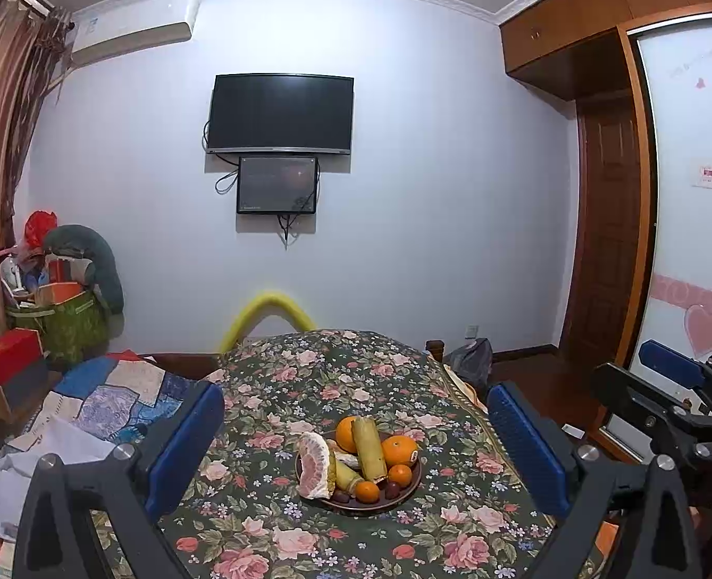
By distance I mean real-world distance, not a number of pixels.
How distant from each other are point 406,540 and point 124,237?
1.804 meters

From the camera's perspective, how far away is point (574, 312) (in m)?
2.009

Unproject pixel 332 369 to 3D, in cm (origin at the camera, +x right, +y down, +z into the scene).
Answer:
(-5.9, 19.9, 78.3)

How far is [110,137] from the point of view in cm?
124.3

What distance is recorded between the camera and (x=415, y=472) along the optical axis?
0.428m

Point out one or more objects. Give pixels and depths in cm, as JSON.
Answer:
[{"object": "dark round plate", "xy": [399, 499], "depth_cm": 36.9}, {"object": "cut pomelo", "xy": [314, 465], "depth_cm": 39.8}, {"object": "smaller screen", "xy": [277, 185], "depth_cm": 147.2}, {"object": "floral-cloth table", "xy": [305, 541], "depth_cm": 29.7}, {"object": "wall TV", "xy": [281, 113], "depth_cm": 140.3}, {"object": "wooden door", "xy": [610, 249], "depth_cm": 165.1}]

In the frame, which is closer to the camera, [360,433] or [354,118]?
[360,433]

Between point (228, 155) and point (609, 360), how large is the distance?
2.658 metres

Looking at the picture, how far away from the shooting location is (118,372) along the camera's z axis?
2.806ft

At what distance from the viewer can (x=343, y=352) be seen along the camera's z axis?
0.858m

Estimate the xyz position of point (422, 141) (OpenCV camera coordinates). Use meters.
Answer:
(0.375, -0.837, 1.654)

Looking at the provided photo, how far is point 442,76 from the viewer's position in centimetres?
158.2

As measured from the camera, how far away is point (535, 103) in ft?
5.741

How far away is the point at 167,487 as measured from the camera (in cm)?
6.7

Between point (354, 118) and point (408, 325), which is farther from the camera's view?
point (408, 325)

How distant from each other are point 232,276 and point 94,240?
0.813 metres

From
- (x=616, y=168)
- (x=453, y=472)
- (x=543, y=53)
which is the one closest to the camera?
(x=453, y=472)

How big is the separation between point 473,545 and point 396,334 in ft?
5.255
